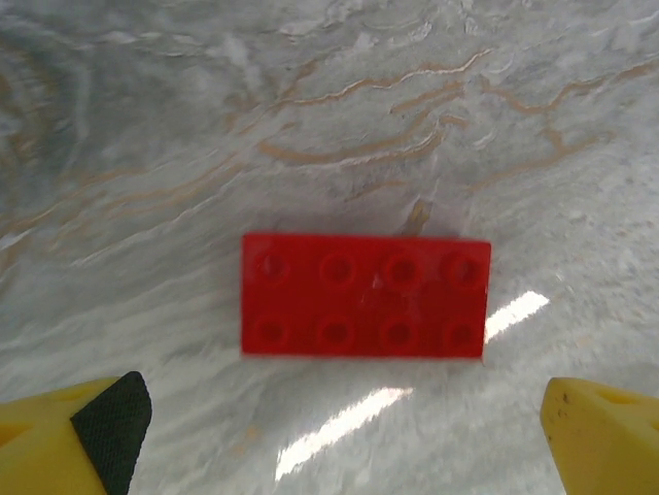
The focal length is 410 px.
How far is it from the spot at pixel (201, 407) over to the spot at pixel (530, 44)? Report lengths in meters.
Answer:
0.146 meters
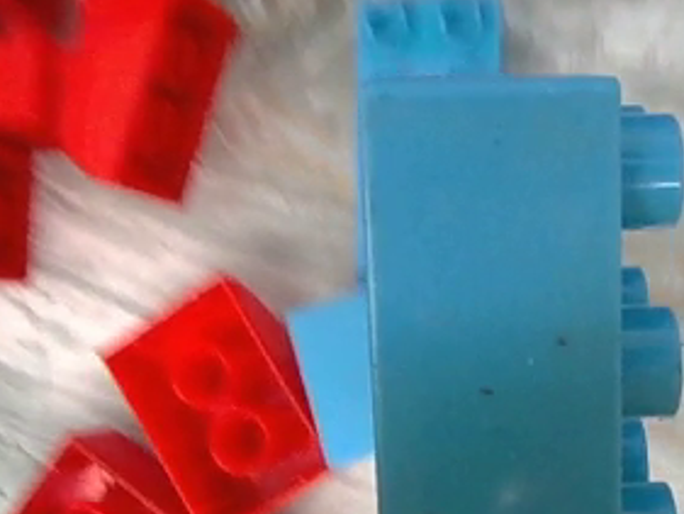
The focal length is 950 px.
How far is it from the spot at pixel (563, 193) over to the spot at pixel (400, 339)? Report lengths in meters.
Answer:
0.017 meters
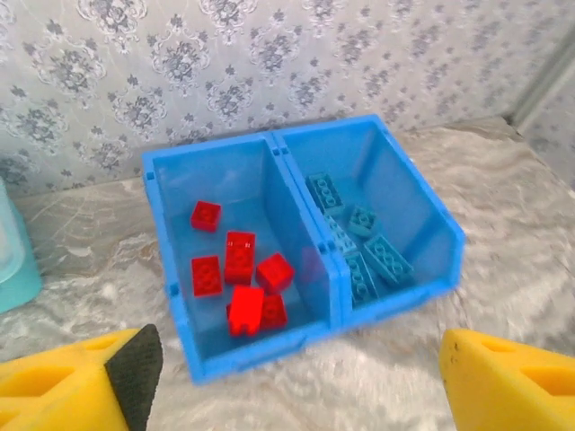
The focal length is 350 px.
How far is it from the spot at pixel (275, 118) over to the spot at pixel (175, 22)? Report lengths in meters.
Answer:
0.195 meters
